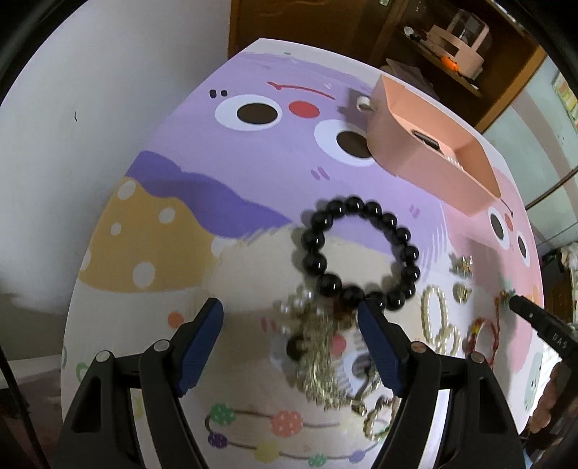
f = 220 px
The straight-line distance between the table @ (151, 230) and point (241, 331) is 8.9 centimetres.
Comparing how far point (457, 310) and the gold rhinestone hair comb @ (317, 357) are from the camera, the nearer is the gold rhinestone hair comb @ (317, 357).
Taking the table @ (151, 230) as the reference, point (227, 132) is farther away by 4.2 centimetres.
Point (281, 377) is at a depth of 11.4 centimetres.
